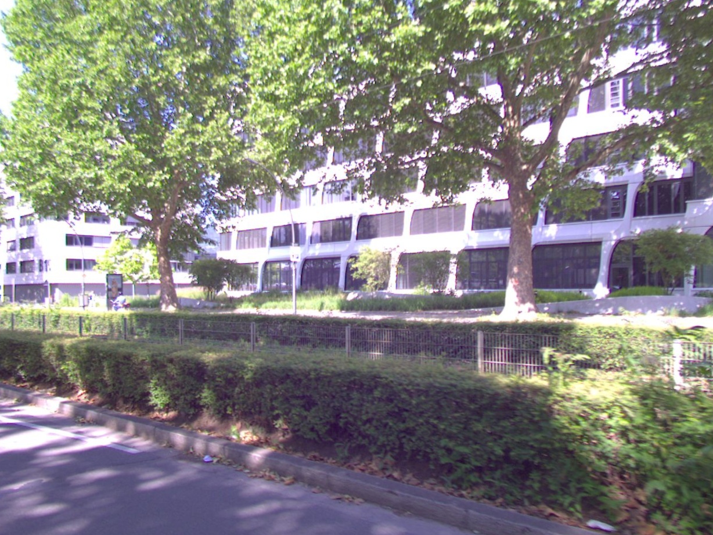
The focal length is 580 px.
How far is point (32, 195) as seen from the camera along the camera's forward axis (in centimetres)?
3280

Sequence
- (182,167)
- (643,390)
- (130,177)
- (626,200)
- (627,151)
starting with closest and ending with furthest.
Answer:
(643,390) < (627,151) < (130,177) < (626,200) < (182,167)

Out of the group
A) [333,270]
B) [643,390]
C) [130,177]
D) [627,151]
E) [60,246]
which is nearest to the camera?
[643,390]

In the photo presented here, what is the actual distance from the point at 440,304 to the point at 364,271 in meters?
9.38

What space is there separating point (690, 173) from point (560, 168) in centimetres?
1842

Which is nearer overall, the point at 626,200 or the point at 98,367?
the point at 98,367

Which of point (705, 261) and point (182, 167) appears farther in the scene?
point (182, 167)

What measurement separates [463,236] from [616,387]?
3701cm

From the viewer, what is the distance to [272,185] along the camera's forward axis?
39.1 m

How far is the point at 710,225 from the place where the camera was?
3007cm

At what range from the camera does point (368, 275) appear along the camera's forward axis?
1636 inches

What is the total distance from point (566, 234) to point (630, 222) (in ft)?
13.3

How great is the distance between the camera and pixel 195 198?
44.1 meters

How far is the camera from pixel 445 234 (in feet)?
153

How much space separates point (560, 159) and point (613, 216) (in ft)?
60.9

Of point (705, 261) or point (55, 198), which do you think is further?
point (55, 198)

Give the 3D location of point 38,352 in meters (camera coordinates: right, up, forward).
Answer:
(-5.03, -1.30, 8.92)

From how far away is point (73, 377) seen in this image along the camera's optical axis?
27.1ft

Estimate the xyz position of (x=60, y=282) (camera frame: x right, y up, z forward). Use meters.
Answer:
(-39.80, -1.95, 76.50)

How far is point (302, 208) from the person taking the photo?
5726cm

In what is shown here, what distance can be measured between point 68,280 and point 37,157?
5023cm

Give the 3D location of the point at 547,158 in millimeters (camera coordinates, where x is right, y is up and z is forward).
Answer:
(8085, 4460, 25062)

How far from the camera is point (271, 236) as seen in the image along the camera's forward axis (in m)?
60.3
